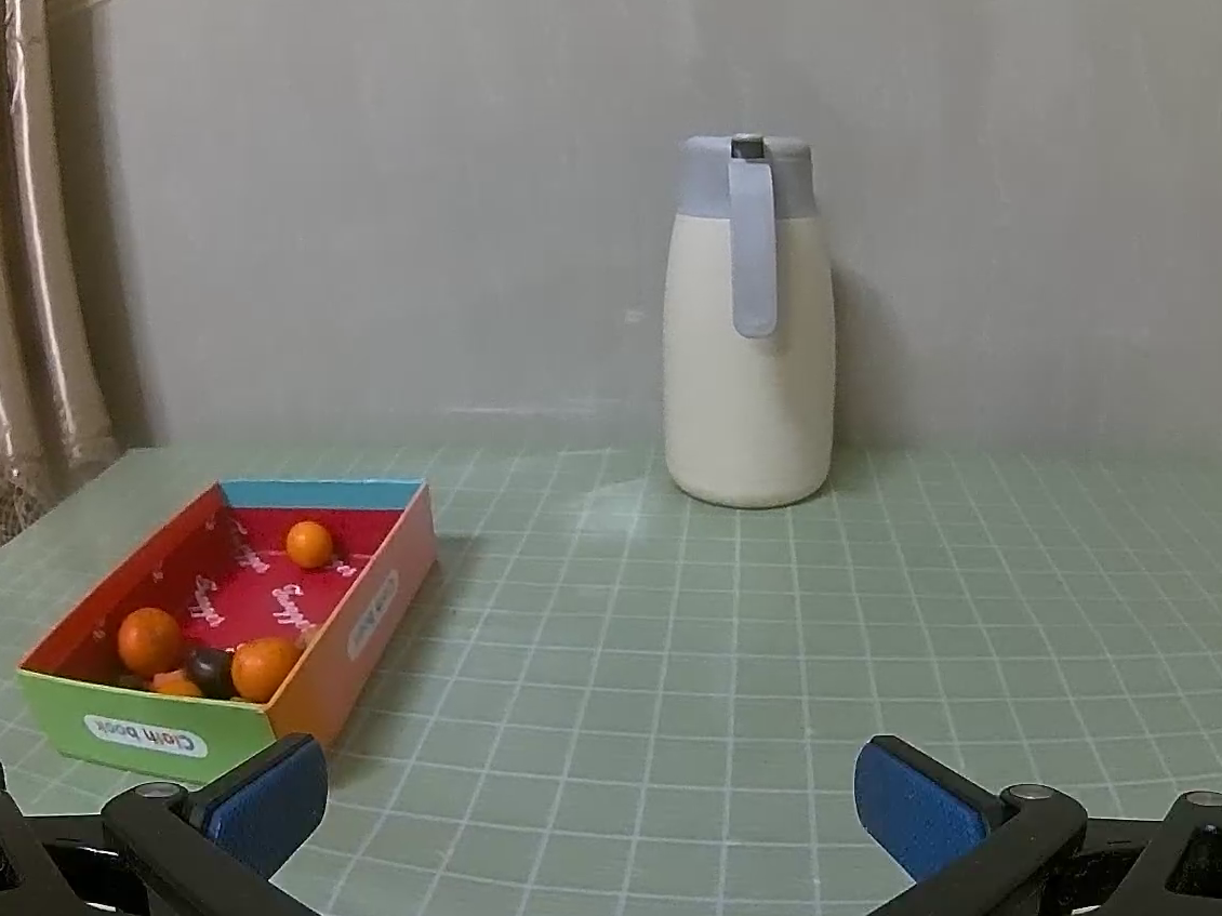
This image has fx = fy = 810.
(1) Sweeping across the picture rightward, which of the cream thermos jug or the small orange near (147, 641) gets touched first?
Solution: the small orange
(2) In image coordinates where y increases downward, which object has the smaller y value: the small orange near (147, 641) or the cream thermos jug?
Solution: the cream thermos jug
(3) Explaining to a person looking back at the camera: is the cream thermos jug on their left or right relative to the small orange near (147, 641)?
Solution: left
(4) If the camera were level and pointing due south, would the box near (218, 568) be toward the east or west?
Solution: east
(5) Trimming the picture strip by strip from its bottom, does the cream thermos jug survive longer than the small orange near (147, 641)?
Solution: yes
